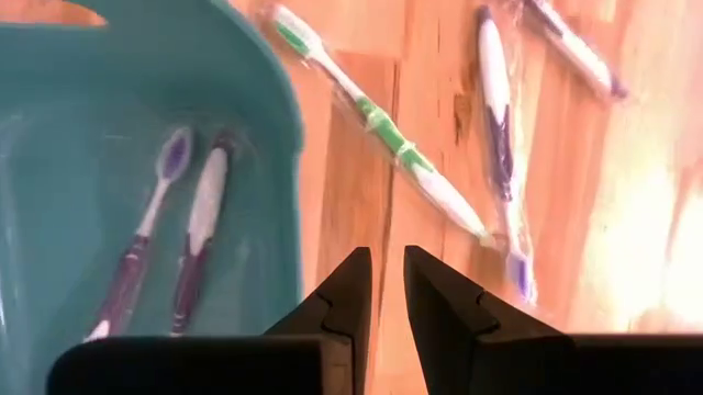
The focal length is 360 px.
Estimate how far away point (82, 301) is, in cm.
20.1
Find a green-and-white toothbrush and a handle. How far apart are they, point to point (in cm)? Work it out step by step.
Green-and-white toothbrush: pixel (299, 34), depth ≈ 20.1 cm
Handle: pixel (118, 305), depth ≈ 20.4 cm
Offset across the image ≈ 18.7 cm
Depth offset = 20.4 - 20.1 = 0.3 cm
Straight-line distance = √(offset across the image² + depth offset²) = √(18.7² + 0.3²) = 18.7 cm
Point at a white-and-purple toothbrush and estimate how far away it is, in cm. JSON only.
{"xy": [174, 157], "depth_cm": 20.0}
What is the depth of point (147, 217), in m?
0.201
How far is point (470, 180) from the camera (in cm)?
22.7
